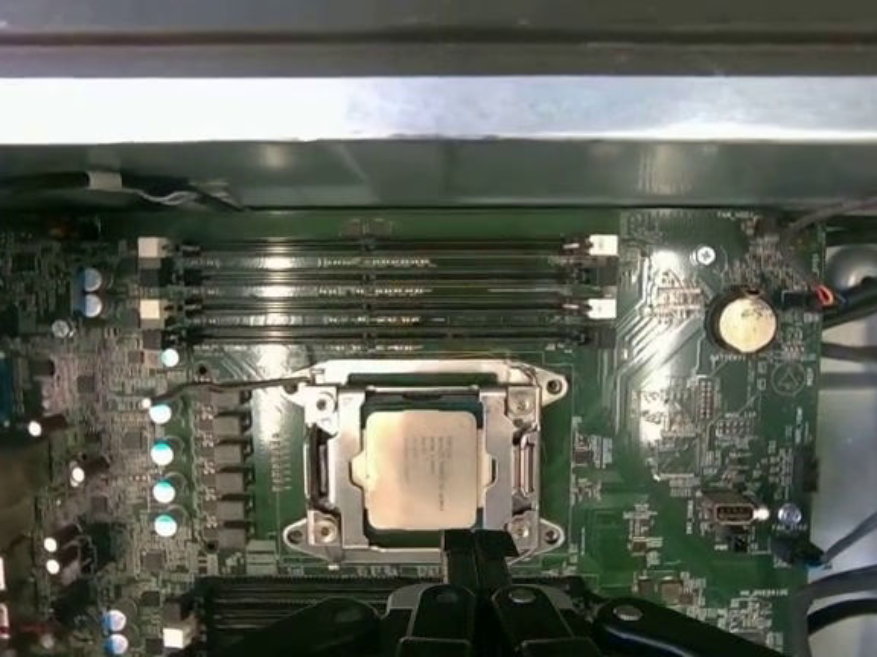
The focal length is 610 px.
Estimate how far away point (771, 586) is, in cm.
22.5
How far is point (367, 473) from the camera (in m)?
0.213
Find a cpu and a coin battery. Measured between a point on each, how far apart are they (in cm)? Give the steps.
Cpu: pixel (424, 469), depth: about 21.3 cm
Coin battery: pixel (742, 320), depth: about 21.0 cm
Offset in the image plane: about 12.3 cm
Depth offset = 21.3 - 21.0 = 0.3 cm
Total distance = sqrt(offset in the image plane^2 + depth offset^2) = sqrt(12.3^2 + 0.3^2) = 12.3 cm
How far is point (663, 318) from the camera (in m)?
0.216
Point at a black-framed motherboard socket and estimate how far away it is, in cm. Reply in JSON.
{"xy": [317, 475], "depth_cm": 21.7}
